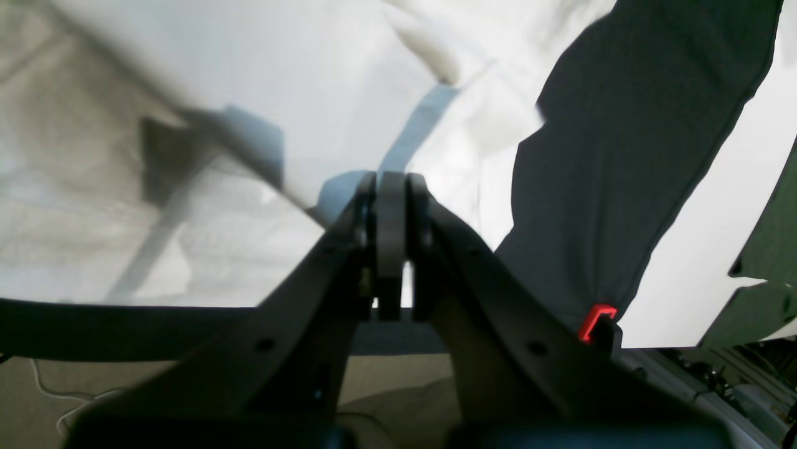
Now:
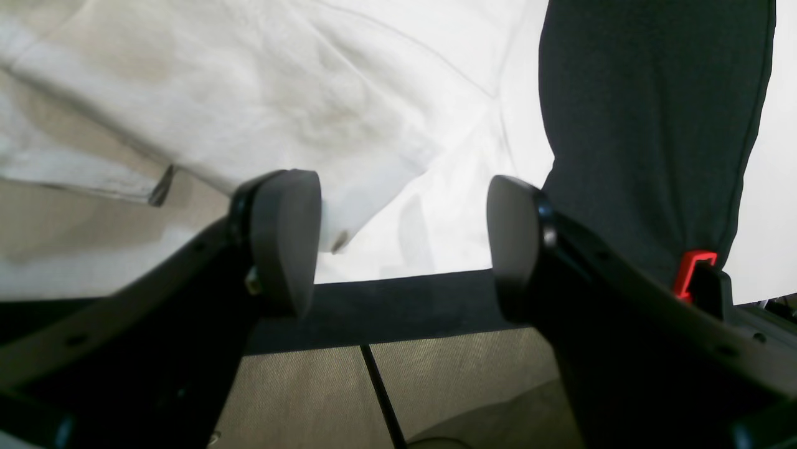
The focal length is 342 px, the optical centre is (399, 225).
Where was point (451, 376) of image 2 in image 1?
[375, 359]
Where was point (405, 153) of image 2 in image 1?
hidden
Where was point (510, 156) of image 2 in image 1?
[478, 217]
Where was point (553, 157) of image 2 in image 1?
[512, 224]
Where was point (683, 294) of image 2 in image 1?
[586, 337]
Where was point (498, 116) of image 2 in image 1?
[476, 186]
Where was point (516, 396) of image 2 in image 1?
[430, 382]
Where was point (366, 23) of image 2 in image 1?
[386, 99]
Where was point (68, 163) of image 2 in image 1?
[86, 183]
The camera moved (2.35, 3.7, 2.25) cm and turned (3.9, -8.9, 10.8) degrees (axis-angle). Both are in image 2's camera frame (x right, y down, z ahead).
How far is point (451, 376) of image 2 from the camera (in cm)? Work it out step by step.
In image 1: (375, 359)
Lens distortion: small
With the camera's turn undone = (375, 359) rotated by (-3.9, 8.9, -10.8) degrees = (457, 385)
Parallax in y = 385 - 376 = 9 px, too small to triangulate
Depth by eye: about 117.9 cm
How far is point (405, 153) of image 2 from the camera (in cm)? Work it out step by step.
In image 1: hidden, so can't triangulate
Depth by eye: about 17.1 cm
